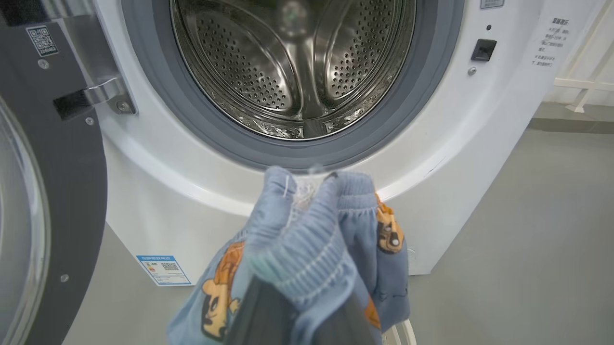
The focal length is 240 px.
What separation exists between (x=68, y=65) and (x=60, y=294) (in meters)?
0.192

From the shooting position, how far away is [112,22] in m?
0.197

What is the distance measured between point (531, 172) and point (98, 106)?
3.914 ft

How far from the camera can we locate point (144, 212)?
1.059 ft

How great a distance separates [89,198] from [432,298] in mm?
571

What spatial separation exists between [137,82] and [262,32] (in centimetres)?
35.0

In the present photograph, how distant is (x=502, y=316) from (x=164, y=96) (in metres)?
0.669

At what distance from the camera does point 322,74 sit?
55.6 cm

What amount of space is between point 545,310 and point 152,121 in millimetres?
760

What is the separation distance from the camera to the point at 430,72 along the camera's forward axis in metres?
0.247

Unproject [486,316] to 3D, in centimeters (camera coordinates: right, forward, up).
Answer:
(34.5, 44.3, -27.8)

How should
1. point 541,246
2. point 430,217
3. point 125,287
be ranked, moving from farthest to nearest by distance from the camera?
point 541,246 > point 125,287 > point 430,217

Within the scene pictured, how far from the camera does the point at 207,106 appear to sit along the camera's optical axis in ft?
0.948

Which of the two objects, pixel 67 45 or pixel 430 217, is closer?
pixel 67 45

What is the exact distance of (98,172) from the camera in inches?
8.60

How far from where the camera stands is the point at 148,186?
0.967 ft

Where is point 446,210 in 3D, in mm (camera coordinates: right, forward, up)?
(218, 366, -59)

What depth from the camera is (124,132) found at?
0.260 m

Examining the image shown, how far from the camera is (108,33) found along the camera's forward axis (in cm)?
20.1

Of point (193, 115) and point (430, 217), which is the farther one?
point (430, 217)

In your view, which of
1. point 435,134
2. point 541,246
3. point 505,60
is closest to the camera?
point 505,60

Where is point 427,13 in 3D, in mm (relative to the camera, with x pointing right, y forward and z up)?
(120, 225, 158)

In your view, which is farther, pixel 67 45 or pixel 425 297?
pixel 425 297
